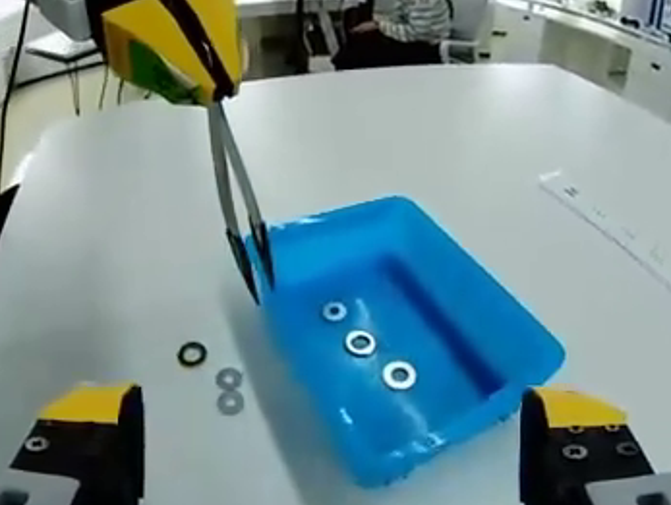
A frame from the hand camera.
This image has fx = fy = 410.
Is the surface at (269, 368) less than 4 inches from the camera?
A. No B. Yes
A.
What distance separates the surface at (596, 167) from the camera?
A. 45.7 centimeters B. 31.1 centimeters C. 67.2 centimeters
A.
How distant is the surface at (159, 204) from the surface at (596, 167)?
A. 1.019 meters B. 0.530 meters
B.
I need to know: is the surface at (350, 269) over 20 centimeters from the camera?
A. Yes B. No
A.
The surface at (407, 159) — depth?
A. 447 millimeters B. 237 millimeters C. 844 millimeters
A.
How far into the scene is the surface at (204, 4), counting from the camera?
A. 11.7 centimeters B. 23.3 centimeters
A.
